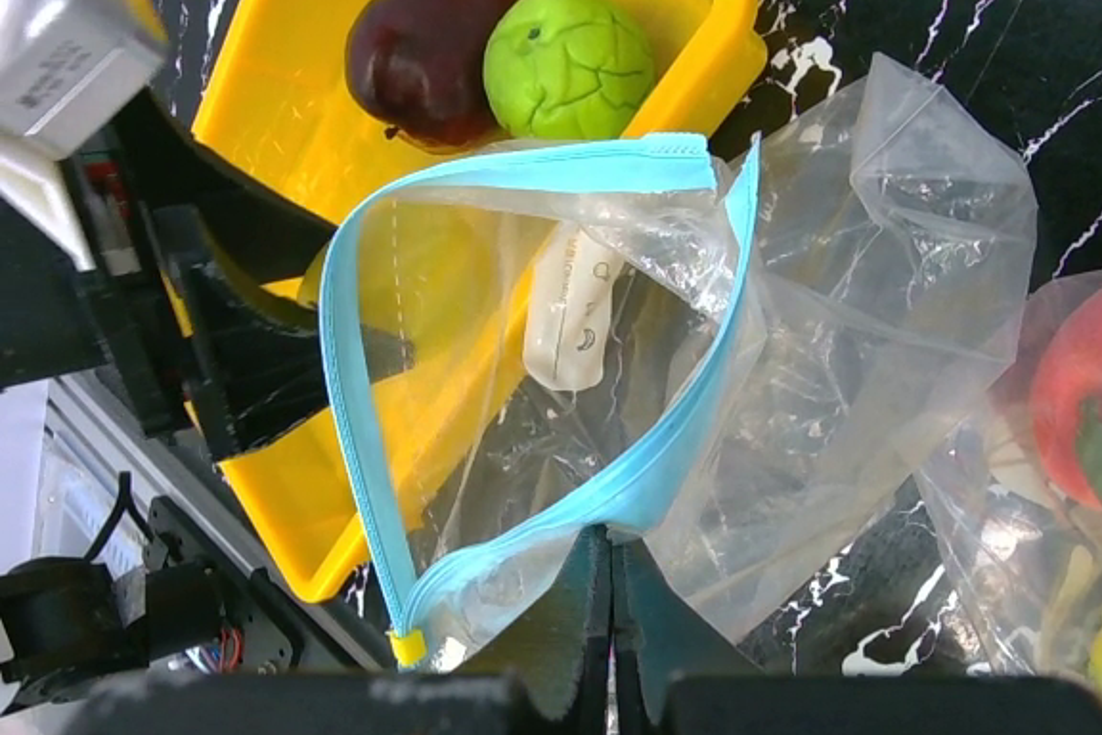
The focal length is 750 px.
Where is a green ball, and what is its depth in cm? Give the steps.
Position in the image: (567, 56)
Endpoints: (484, 62), (653, 62)
Size in pixels = 653 - 484 = 169 px
Real size ~ 6.7 cm
Distance from the camera = focal length * real size / size in pixels = 750 * 6.7 / 169 = 29.7 cm
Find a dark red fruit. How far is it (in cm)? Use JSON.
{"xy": [414, 50], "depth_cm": 31.4}
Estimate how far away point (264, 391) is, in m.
0.255
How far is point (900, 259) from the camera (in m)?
0.273
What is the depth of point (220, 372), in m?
0.237
